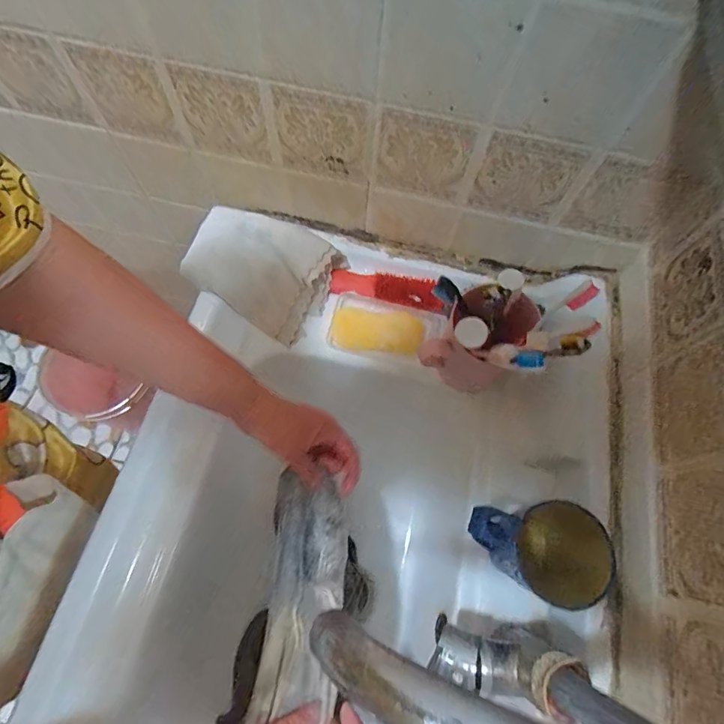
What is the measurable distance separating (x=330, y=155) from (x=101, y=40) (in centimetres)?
22.2

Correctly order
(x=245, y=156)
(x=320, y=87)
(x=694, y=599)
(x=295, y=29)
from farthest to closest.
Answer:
(x=245, y=156)
(x=320, y=87)
(x=295, y=29)
(x=694, y=599)

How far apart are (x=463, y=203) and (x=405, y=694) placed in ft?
1.436

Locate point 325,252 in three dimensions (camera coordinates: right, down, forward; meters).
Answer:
(-0.043, -0.130, 0.511)

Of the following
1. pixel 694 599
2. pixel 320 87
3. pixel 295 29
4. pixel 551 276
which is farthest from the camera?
pixel 551 276

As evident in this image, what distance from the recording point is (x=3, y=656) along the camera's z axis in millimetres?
418

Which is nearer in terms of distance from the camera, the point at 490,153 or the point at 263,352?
the point at 490,153

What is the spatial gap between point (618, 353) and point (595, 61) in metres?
0.274

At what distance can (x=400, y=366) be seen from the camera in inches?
19.94

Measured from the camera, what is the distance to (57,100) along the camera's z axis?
0.462 metres

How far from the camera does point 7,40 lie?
406 millimetres

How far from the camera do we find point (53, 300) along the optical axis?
0.325 metres

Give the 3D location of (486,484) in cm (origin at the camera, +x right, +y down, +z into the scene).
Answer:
(14.7, 14.5, 50.7)

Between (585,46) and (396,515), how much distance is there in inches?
20.61

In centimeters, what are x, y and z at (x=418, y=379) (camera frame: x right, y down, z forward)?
(6.7, 2.1, 50.5)

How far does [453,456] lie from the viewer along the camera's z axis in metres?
0.524

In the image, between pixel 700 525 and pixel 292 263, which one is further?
pixel 292 263

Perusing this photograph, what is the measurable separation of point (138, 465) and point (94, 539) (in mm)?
80

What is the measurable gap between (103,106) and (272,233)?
212 mm

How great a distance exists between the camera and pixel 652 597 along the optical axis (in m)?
0.327

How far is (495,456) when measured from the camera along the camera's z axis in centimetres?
49.3

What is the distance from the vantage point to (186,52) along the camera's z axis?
38.2cm

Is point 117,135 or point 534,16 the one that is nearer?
point 534,16
